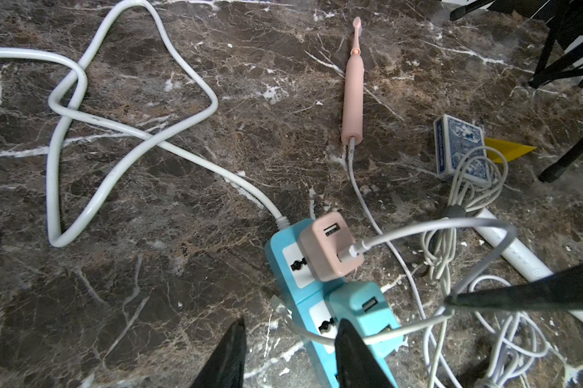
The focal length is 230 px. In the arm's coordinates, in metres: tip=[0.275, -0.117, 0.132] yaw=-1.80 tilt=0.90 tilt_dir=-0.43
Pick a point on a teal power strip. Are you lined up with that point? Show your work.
Teal power strip: pixel (321, 302)
Where the gripper would land if lowered vertically: (254, 316)
Offset right in the image ≈ 0.050 m
Offset up in the image ≈ 0.010 m
Image right, in the arm's axes = (cos(yaw), sin(yaw)) = (cos(-1.80), sin(-1.80)) = (-0.227, -0.974)
Image up, in the arm's axes = (-sin(yaw), cos(yaw)) = (0.974, -0.227)
Move = offset right * image right + offset up * image up = 0.050 * (-0.227, -0.974) + 0.010 * (0.974, -0.227) = (-0.002, -0.051) m
New position = tip + move = (0.275, -0.117) + (-0.002, -0.051) = (0.273, -0.168) m
Distance to move = sqrt((-0.002)^2 + (-0.051)^2) = 0.051 m
Lined up (within 0.02 m)? 0.051 >= 0.02, so no
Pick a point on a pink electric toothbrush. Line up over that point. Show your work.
Pink electric toothbrush: pixel (353, 103)
Where the gripper would land if lowered vertically: (254, 316)
Offset right in the image ≈ 0.110 m
Offset up in the image ≈ 0.226 m
Image right, in the arm's axes = (cos(yaw), sin(yaw)) = (cos(-1.80), sin(-1.80)) = (-0.227, -0.974)
Image up, in the arm's axes = (-sin(yaw), cos(yaw)) = (0.974, -0.227)
Move = offset right * image right + offset up * image up = 0.110 * (-0.227, -0.974) + 0.226 * (0.974, -0.227) = (0.195, -0.158) m
New position = tip + move = (0.275, -0.117) + (0.195, -0.158) = (0.470, -0.275) m
Distance to move = sqrt(0.195^2 + (-0.158)^2) = 0.251 m
Lined up before the move (within 0.02 m)? 0.251 >= 0.02, so no
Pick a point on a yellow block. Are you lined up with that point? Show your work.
Yellow block: pixel (513, 150)
Where the gripper would land if lowered vertically: (254, 316)
Offset right in the image ≈ 0.337 m
Offset up in the image ≈ 0.188 m
Image right, in the arm's axes = (cos(yaw), sin(yaw)) = (cos(-1.80), sin(-1.80)) = (-0.227, -0.974)
Image up, in the arm's axes = (-sin(yaw), cos(yaw)) = (0.974, -0.227)
Move = offset right * image right + offset up * image up = 0.337 * (-0.227, -0.974) + 0.188 * (0.974, -0.227) = (0.107, -0.371) m
New position = tip + move = (0.275, -0.117) + (0.107, -0.371) = (0.382, -0.488) m
Distance to move = sqrt(0.107^2 + (-0.371)^2) = 0.386 m
Lined up (within 0.02 m)? 0.386 >= 0.02, so no
